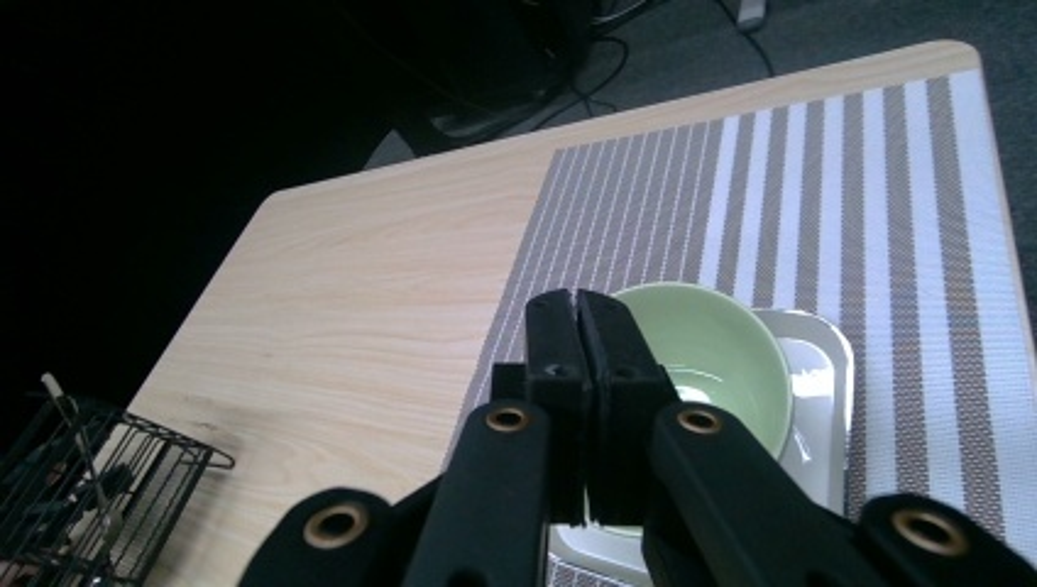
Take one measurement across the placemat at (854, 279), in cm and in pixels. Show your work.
True span ≈ 32.0 cm
Endpoints: (538, 203), (1026, 321)
Span in the image = sqrt((1026 - 538)^2 + (321 - 203)^2) = 502 px
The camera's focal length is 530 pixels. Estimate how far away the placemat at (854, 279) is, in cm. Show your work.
Distance from the camera = focal length * true span / span in the image = 530 * 32.0 / 502 = 33.8 cm
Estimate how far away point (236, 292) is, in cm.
66.8
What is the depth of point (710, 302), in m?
0.255
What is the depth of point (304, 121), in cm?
149.6
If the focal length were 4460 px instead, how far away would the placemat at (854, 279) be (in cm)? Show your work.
Distance from the camera = focal length * true span / span in the image = 4460 * 32.0 / 502 = 284.3 cm
